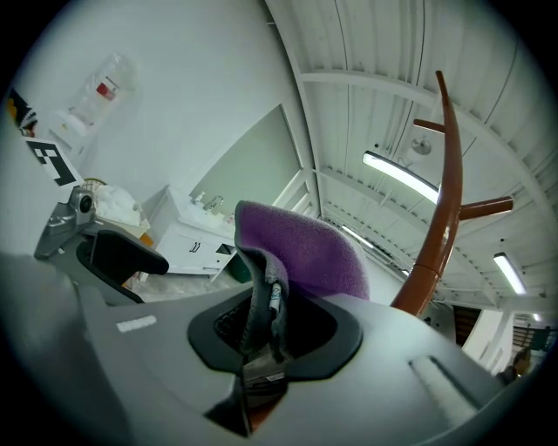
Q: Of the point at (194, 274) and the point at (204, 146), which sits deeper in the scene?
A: The point at (194, 274)
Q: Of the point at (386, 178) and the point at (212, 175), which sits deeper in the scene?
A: The point at (386, 178)
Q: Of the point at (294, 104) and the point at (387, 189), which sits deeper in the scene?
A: The point at (387, 189)
